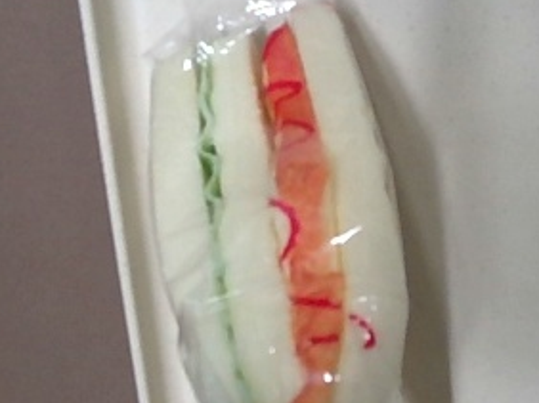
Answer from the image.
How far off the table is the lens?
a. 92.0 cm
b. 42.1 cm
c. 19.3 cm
c. 19.3 cm
